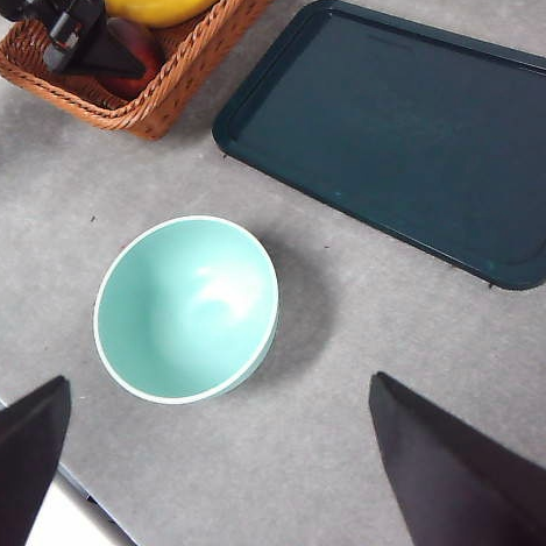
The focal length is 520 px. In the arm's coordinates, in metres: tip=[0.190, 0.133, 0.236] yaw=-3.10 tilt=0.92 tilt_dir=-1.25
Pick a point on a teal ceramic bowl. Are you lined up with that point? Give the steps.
Teal ceramic bowl: pixel (186, 309)
Where the gripper would land, going straight down: (346, 488)
Gap right in the image: about -0.099 m
Gap up in the image: about 0.120 m
Image right, in the arm's axes = (cos(yaw), sin(yaw)) = (cos(-3.10), sin(-3.10)) = (-0.999, -0.042)
Image up, in the arm's axes = (-sin(yaw), cos(yaw)) = (0.042, -0.999)
Move = gap right * image right + gap up * image up = -0.099 * (-0.999, -0.042) + 0.120 * (0.042, -0.999) = (0.104, -0.116) m
Goal = tip + move = (0.190, 0.133) + (0.104, -0.116) = (0.294, 0.017) m
Distance to move = sqrt(0.104^2 + (-0.116)^2) = 0.156 m
Lined up (within 0.02 m)? 0.156 >= 0.02, so no
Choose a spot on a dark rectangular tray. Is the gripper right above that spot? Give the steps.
Dark rectangular tray: pixel (408, 133)
Where the gripper would land, going straight down: (346, 488)
Gap right in the image: about 0.070 m
Gap up in the image: about 0.233 m
Image right, in the arm's axes = (cos(yaw), sin(yaw)) = (cos(-3.10), sin(-3.10)) = (-0.999, -0.042)
Image up, in the arm's axes = (-sin(yaw), cos(yaw)) = (0.042, -0.999)
Move = gap right * image right + gap up * image up = 0.070 * (-0.999, -0.042) + 0.233 * (0.042, -0.999) = (-0.060, -0.236) m
Goal = tip + move = (0.190, 0.133) + (-0.060, -0.236) = (0.130, -0.103) m
Distance to move = sqrt((-0.060)^2 + (-0.236)^2) = 0.244 m
Lined up (within 0.02 m)? 0.244 >= 0.02, so no
